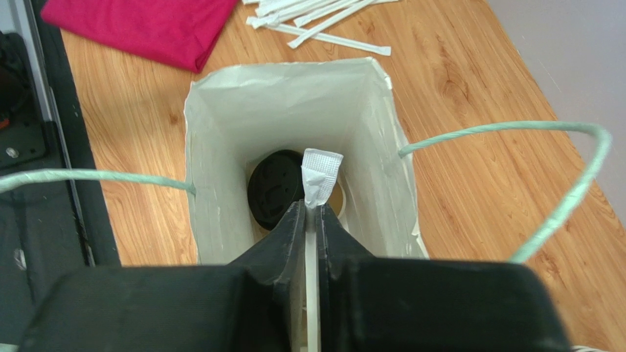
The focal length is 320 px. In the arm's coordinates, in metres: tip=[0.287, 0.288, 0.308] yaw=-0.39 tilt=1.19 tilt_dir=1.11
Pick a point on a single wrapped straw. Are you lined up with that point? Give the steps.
Single wrapped straw: pixel (321, 176)
Spot straight below the gripper: (278, 252)
Gap right in the picture ≈ 0.007 m
Gap up in the picture ≈ 0.018 m
Picture right, in the arm's axes = (cos(yaw), sin(yaw)) = (cos(-0.39), sin(-0.39)) = (0.925, -0.380)
Picture up, in the arm's axes = (-sin(yaw), cos(yaw)) = (0.380, 0.925)
Move = gap right * picture right + gap up * picture up = 0.007 * (0.925, -0.380) + 0.018 * (0.380, 0.925) = (0.013, 0.014) m
Target = tip + move = (0.287, 0.288) + (0.013, 0.014) = (0.300, 0.302) m
Length of the move = sqrt(0.013^2 + 0.014^2) = 0.019 m
Lined up (within 0.02 m)? 0.019 < 0.02, so yes
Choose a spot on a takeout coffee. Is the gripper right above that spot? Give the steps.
Takeout coffee: pixel (274, 187)
Spot straight below the gripper: (278, 252)
Gap right in the picture ≈ -0.011 m
Gap up in the picture ≈ 0.056 m
Picture right, in the arm's axes = (cos(yaw), sin(yaw)) = (cos(-0.39), sin(-0.39)) = (0.925, -0.380)
Picture up, in the arm's axes = (-sin(yaw), cos(yaw)) = (0.380, 0.925)
Move = gap right * picture right + gap up * picture up = -0.011 * (0.925, -0.380) + 0.056 * (0.380, 0.925) = (0.011, 0.056) m
Target = tip + move = (0.287, 0.288) + (0.011, 0.056) = (0.298, 0.344) m
Length of the move = sqrt(0.011^2 + 0.056^2) = 0.057 m
Lined up (within 0.02 m)? 0.057 >= 0.02, so no
